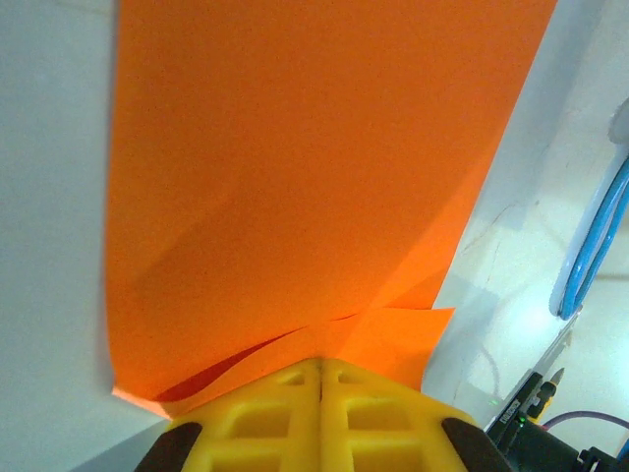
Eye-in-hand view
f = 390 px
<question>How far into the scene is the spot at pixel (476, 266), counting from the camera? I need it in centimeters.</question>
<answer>15.1 cm</answer>
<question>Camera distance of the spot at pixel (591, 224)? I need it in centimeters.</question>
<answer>34.0 cm</answer>
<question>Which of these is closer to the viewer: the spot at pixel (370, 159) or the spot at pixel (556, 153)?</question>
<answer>the spot at pixel (370, 159)</answer>
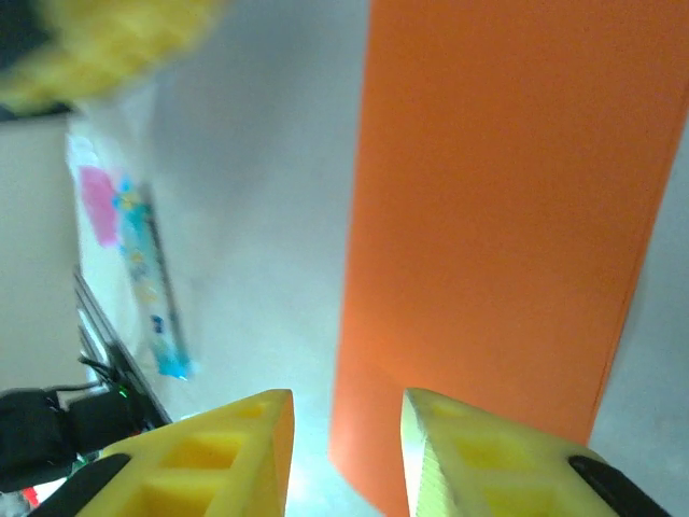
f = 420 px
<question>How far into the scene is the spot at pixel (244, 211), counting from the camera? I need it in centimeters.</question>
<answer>23.8 cm</answer>
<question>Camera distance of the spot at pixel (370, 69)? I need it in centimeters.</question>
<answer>15.5 cm</answer>
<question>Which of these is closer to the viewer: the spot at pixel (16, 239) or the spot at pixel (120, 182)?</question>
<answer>the spot at pixel (120, 182)</answer>
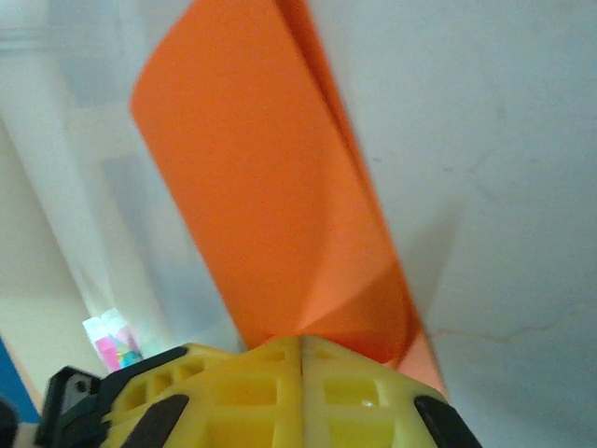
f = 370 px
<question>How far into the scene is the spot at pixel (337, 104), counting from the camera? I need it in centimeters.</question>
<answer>8.2 cm</answer>
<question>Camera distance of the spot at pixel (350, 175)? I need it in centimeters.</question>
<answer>8.6 cm</answer>
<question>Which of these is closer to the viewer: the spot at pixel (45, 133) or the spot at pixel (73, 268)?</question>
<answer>the spot at pixel (45, 133)</answer>
